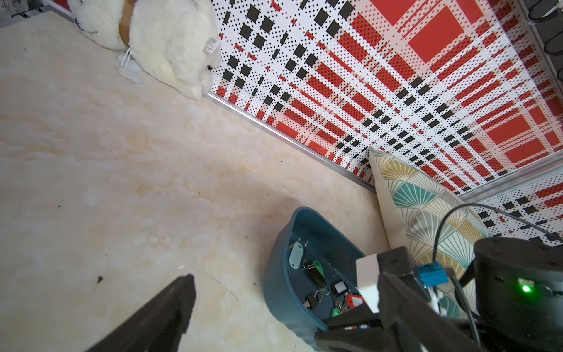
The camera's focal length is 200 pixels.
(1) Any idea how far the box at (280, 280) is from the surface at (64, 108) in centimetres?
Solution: 35.4 centimetres
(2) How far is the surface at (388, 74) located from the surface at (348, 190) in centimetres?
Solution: 28.6 centimetres
